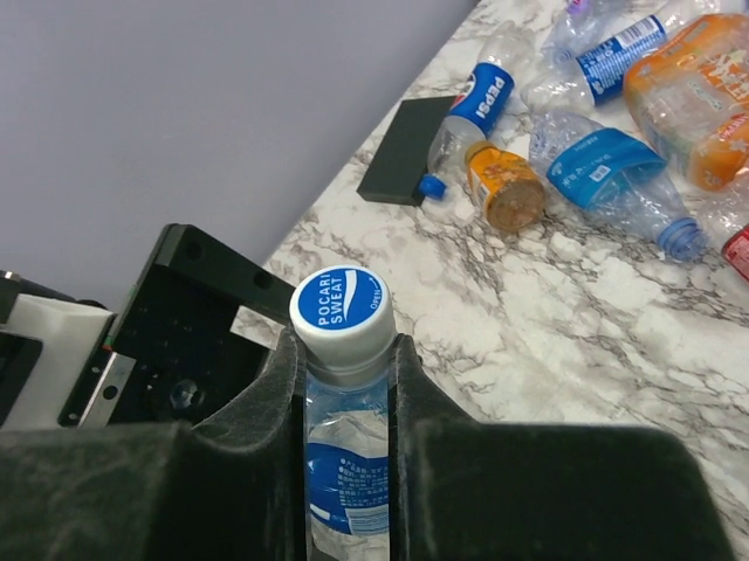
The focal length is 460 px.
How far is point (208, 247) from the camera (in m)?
0.201
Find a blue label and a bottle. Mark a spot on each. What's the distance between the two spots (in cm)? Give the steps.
Blue label: pixel (480, 104), depth ≈ 53.7 cm
Bottle: pixel (602, 168), depth ≈ 41.2 cm
Offset across the image ≈ 13.5 cm
Depth offset = 53.7 − 41.2 = 12.5 cm
Straight-line distance = √(offset across the image² + depth offset²) = √(13.5² + 12.5²) = 18.4 cm
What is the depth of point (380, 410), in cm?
14.0
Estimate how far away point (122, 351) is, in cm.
18.9
